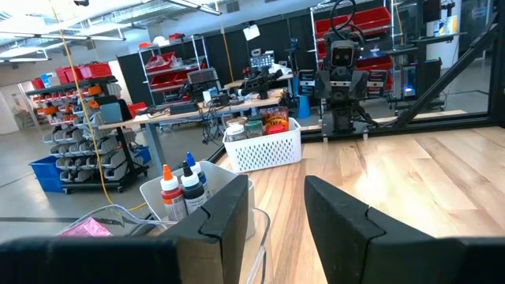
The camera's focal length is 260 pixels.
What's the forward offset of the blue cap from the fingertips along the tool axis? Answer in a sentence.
The approach depth from the fingertips to the blue cap is about 32.2 cm.
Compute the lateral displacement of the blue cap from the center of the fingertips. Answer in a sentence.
The horizontal offset in the image from the tool tip to the blue cap is 12.5 cm left.
